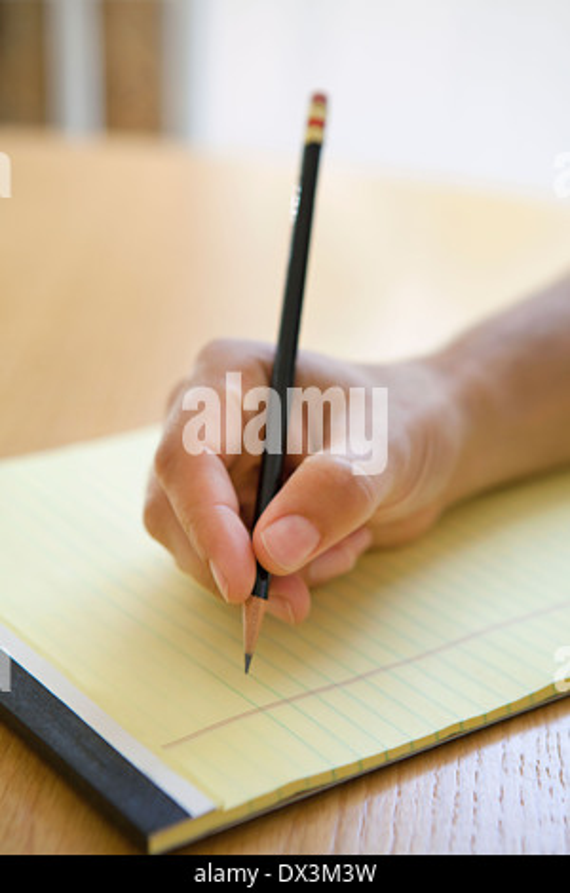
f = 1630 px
Physically, the pencil located at [284, 361] is about 17.5 centimetres in length.
